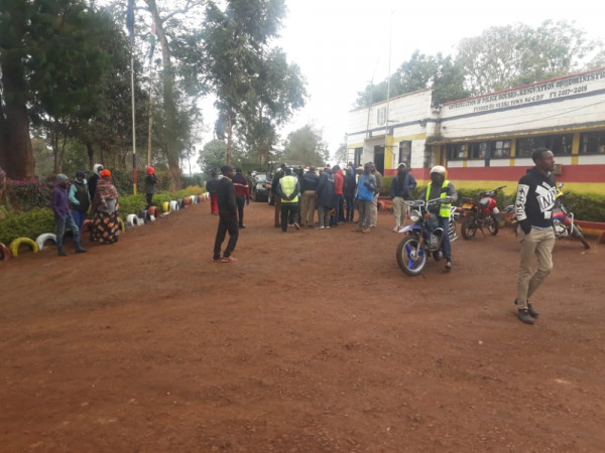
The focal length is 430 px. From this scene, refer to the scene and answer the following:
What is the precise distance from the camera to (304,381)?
3.40 metres

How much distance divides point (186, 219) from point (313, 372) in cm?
1201

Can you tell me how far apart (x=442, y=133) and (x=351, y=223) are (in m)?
10.7

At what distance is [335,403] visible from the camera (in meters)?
3.07

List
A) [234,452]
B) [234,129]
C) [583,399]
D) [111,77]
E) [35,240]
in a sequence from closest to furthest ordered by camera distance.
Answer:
[234,452], [583,399], [35,240], [111,77], [234,129]

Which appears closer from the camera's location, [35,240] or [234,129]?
[35,240]

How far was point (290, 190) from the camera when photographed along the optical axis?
35.0 feet

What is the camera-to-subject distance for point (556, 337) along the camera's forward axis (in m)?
4.38

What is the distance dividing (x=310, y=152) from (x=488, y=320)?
1947 inches

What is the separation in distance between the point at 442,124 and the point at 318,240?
45.3ft

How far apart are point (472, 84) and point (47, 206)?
31617 mm

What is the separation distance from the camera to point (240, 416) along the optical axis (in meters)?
2.89

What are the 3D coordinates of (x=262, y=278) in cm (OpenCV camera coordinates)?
(-61, 80, 663)

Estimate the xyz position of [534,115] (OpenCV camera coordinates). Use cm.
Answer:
(876, -420, 1630)

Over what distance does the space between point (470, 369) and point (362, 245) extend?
5.79 m

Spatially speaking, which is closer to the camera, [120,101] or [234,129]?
[120,101]

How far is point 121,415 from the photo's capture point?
2.88 metres

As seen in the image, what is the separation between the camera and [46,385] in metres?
3.34

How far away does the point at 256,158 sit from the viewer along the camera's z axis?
161 feet

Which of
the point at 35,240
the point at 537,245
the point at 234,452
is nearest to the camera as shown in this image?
the point at 234,452

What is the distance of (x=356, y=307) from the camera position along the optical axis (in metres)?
5.30

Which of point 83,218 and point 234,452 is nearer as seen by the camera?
point 234,452

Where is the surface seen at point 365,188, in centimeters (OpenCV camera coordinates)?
(152, -91, 1045)
